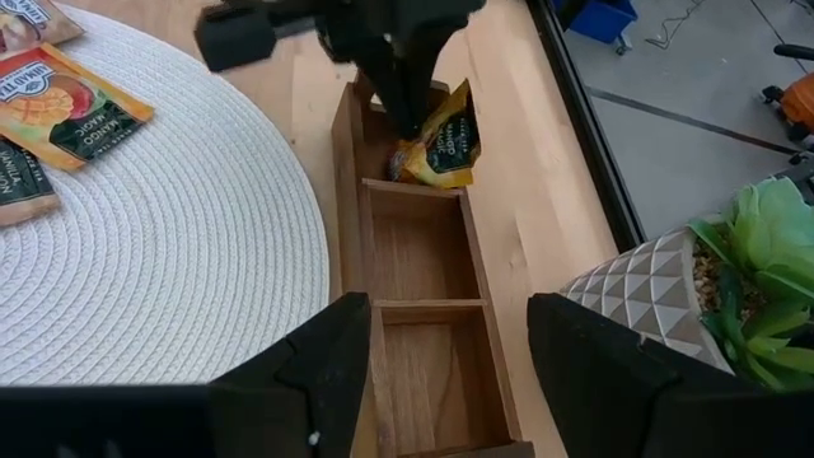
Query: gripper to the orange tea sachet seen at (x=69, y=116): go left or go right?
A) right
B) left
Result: B
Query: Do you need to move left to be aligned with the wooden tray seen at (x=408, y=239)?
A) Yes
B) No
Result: A
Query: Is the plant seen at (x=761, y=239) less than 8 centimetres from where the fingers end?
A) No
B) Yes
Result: A
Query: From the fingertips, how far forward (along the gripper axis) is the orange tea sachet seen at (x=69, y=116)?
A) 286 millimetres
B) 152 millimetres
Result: B
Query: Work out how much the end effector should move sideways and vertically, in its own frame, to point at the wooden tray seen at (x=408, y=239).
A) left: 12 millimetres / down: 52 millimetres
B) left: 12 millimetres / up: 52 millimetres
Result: A
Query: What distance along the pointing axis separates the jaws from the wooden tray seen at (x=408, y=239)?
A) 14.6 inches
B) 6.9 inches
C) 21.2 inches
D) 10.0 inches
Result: B
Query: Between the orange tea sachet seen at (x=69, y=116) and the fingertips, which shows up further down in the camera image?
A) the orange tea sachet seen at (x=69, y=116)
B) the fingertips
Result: B
